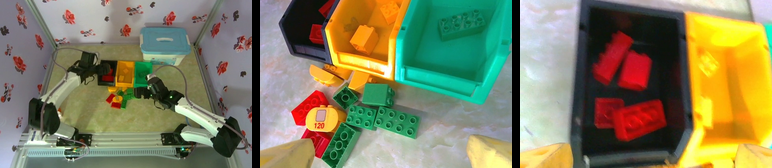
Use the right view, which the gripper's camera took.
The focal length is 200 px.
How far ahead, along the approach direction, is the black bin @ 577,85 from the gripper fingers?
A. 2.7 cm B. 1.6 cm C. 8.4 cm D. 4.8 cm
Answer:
C.
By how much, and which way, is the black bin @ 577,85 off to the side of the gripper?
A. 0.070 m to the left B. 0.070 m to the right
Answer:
A.
